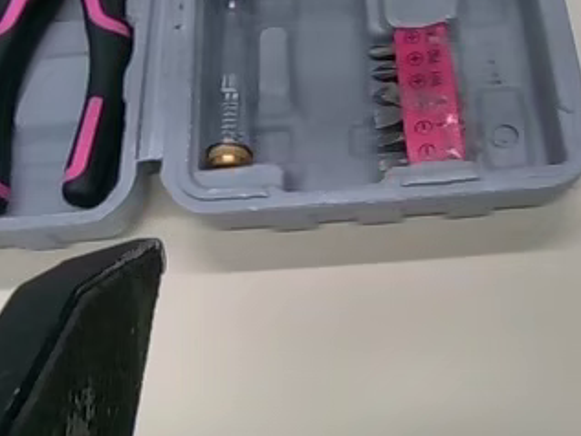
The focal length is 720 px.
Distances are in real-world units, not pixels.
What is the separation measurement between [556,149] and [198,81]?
0.105 metres

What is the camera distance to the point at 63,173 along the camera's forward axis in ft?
0.747

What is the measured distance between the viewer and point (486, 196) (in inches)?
7.48

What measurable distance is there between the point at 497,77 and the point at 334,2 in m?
0.058

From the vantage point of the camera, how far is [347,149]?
0.703 ft

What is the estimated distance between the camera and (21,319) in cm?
7.3

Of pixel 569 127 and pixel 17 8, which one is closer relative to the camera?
pixel 569 127

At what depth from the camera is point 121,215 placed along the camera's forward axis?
20.6cm

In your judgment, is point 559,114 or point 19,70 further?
point 19,70

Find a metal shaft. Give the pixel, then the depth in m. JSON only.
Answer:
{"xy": [231, 99], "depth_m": 0.215}

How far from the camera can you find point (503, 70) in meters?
0.218

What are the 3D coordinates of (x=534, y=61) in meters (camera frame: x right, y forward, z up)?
(0.074, 0.210, 0.047)

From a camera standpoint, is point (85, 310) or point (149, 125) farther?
point (149, 125)

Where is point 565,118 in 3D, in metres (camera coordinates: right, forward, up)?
(0.076, 0.192, 0.028)

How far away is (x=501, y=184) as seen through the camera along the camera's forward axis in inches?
7.34

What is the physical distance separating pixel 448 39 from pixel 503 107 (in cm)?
2.7

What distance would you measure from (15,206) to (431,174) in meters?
0.126

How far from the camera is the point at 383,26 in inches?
8.49
